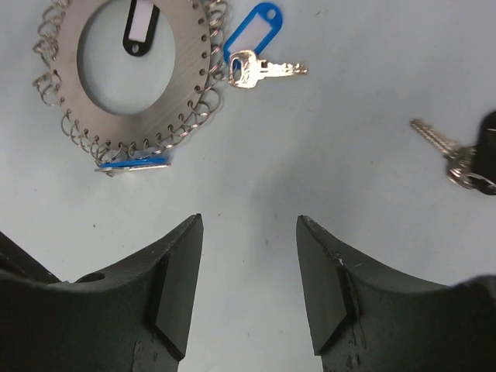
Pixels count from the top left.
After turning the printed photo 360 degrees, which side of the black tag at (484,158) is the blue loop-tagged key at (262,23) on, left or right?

Left

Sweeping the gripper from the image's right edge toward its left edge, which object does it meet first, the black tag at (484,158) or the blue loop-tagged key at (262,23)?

The black tag

